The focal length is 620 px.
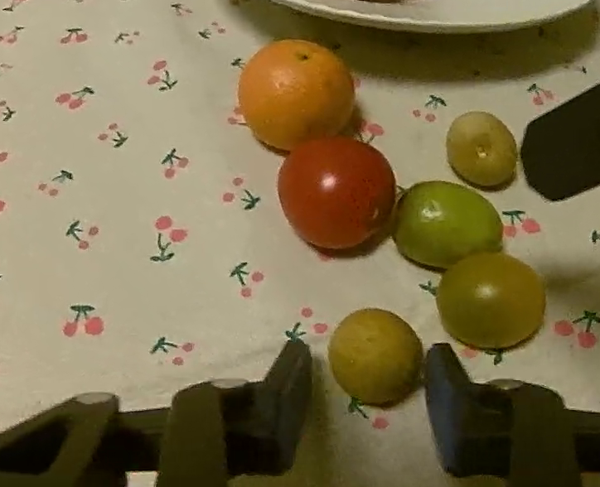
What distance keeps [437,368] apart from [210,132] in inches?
5.55

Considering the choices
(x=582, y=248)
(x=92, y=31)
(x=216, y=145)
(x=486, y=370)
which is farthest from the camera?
(x=92, y=31)

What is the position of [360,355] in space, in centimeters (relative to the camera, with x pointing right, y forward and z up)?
(1.5, 15.6, -2.9)

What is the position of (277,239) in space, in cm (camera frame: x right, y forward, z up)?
(-0.8, 20.8, 0.1)

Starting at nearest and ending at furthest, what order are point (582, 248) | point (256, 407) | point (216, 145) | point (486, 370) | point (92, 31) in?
point (256, 407), point (486, 370), point (582, 248), point (216, 145), point (92, 31)

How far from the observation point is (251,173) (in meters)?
0.23

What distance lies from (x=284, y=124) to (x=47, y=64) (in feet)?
0.45

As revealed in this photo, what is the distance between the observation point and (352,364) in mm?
158

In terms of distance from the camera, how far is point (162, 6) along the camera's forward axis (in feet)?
0.94

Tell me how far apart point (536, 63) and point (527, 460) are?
0.23 m

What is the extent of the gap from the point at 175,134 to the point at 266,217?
56 mm

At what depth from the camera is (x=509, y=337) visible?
17.3 centimetres

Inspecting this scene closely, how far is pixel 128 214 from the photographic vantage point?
0.22 metres

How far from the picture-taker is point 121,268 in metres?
0.20

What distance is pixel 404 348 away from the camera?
15.7cm

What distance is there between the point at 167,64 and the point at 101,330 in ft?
0.41

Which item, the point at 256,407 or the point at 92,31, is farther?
the point at 92,31

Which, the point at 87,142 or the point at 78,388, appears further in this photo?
the point at 87,142

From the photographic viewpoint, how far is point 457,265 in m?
0.18

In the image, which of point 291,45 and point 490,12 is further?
point 490,12

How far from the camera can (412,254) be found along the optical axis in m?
0.19

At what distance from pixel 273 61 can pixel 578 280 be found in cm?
13.2

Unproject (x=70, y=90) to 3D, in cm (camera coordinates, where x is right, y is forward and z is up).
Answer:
(-10.4, 25.9, 6.7)
